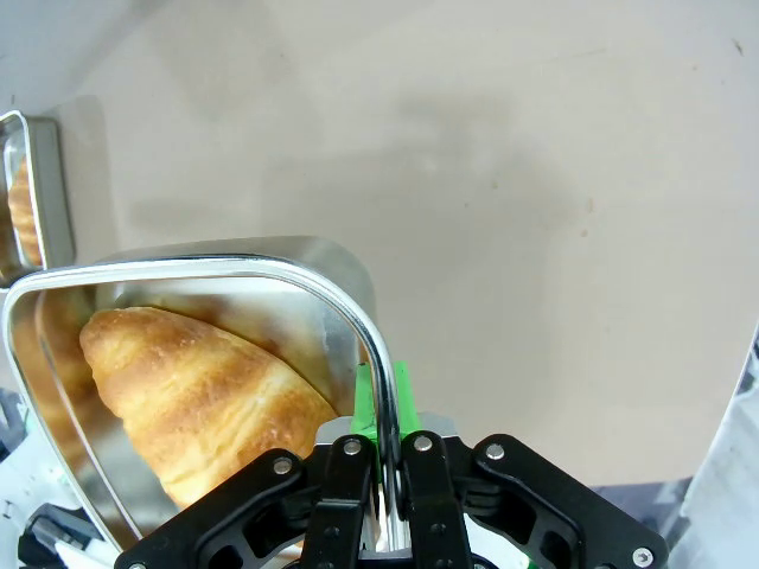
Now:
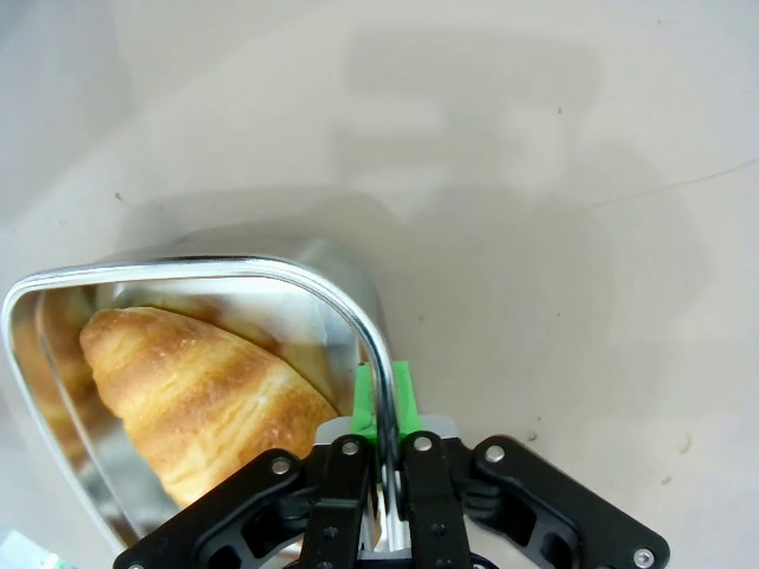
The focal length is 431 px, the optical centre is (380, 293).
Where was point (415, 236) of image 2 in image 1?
[434, 76]
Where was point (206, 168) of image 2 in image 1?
[339, 45]
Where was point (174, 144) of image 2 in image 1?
[323, 33]
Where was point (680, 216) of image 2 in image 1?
[554, 73]
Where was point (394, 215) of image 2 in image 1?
[425, 67]
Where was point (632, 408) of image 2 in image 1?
[546, 172]
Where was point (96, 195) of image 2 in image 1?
[268, 55]
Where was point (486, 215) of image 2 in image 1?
[464, 69]
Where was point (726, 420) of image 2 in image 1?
[611, 193]
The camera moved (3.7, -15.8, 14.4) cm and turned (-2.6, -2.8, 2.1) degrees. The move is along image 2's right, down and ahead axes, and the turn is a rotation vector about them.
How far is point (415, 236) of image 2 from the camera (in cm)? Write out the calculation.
In image 1: (434, 76)
Lens distortion: too large to triangulate
Depth by eye ~ 13.8 cm
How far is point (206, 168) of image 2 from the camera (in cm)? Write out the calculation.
In image 1: (339, 45)
Lens distortion: too large to triangulate
Depth by eye ~ 13.9 cm
